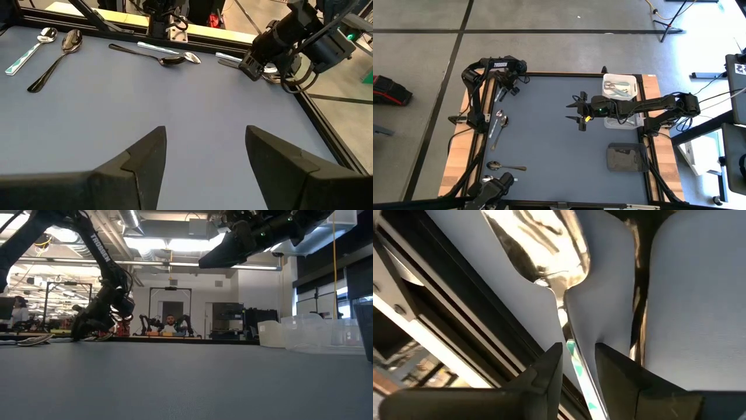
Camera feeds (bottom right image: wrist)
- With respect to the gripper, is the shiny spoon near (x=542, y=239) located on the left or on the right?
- Left.
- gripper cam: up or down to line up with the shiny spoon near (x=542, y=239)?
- Up.
